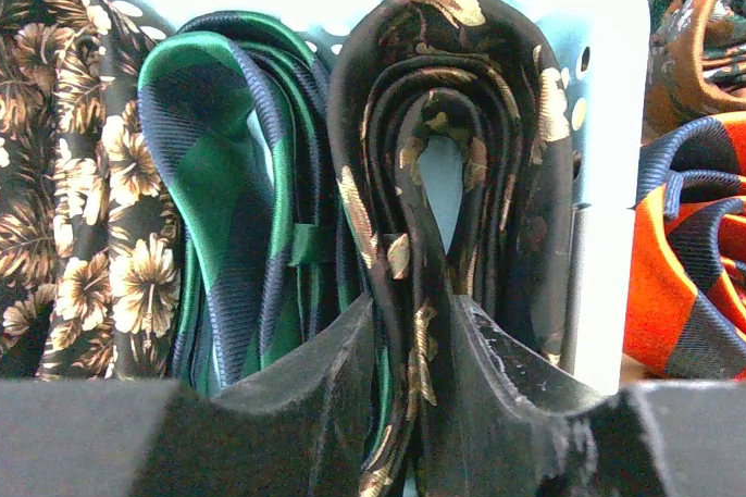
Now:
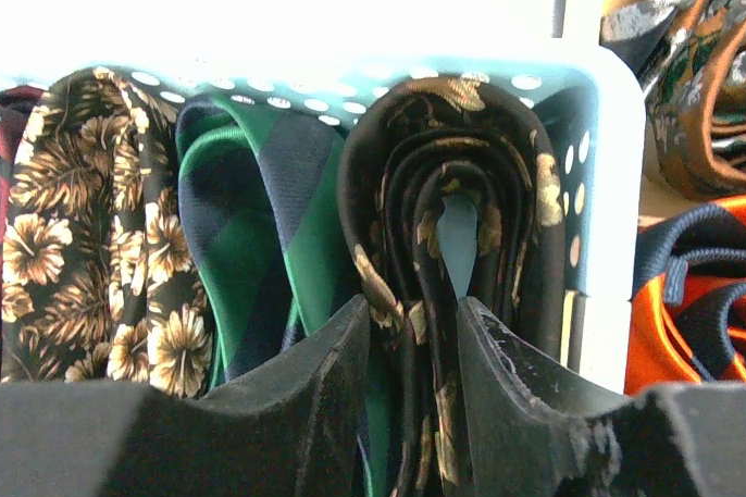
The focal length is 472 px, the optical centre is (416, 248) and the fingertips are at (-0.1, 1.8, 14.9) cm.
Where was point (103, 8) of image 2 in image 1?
out of view
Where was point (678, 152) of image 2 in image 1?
[665, 81]
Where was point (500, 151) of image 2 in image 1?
[488, 84]
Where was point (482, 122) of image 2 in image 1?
[477, 43]
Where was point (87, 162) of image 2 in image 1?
[25, 76]
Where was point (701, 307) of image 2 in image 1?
[692, 224]
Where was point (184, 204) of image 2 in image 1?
[147, 121]
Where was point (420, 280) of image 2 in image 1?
[402, 205]
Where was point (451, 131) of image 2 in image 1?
[439, 60]
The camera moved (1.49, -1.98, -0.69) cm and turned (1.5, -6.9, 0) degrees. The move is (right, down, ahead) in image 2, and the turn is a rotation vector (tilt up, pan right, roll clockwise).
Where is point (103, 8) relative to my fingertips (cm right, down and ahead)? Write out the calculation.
In image 1: out of view, so can't triangulate
Estimated depth ~ 23.7 cm
Right of the camera ~ -16.0 cm
Down from the camera ~ -12.2 cm
Offset = (right, down, depth) - fingertips = (-16.0, -12.2, 23.7) - (-0.1, 1.8, 14.9) = (-15.9, -14.0, 8.8) cm
Would closing now pinch that exact spot? no
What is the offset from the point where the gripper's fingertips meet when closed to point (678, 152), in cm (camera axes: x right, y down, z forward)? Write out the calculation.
In image 1: (665, 81)
Lens distortion: small
With the camera's turn undone = (665, 81) rotated by (-1.5, 6.9, 0) degrees = (740, 83)
Shift in y = 83 - 152 = -69 px
Pixels from centre = 83 - 248 = -165 px
Depth = (focal length * move down - pixels from centre * move ahead) / shift = (472 * (-1.98) - (-165) * (-0.69)) / (-69) = (-934.56 - 113.85) / (-69) = -1048.41 / (-69) = 15.2 cm
Right of the camera = (x - centre x) * depth / focal length = (678 - 416) * 15.2 / 472 = 8.4 cm
Down from the camera = (y - centre y) * depth / focal length = (152 - 248) * 15.2 / 472 = -3.1 cm
Offset = (right, down, depth) - fingertips = (8.4, -3.1, 15.2) - (-0.1, 1.8, 14.9) = (8.5, -4.9, 0.3) cm
Would closing now pinch that exact spot? no
